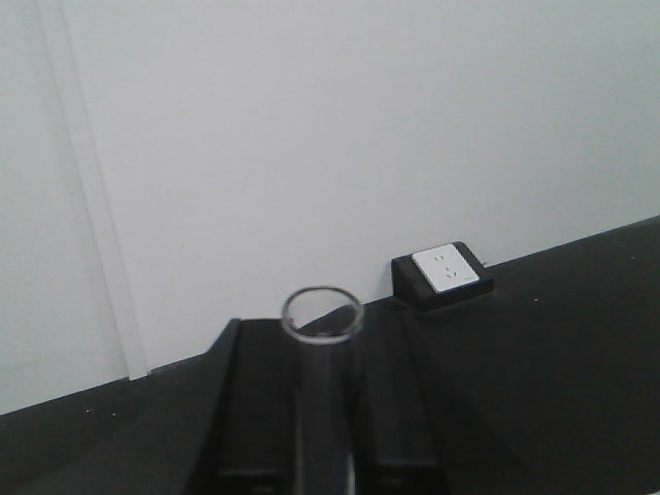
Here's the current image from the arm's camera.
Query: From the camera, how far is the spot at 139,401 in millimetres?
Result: roughly 663 mm
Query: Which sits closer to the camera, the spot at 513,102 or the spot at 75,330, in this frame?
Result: the spot at 75,330
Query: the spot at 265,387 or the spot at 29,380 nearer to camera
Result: the spot at 265,387
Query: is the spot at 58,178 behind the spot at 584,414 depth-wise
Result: yes
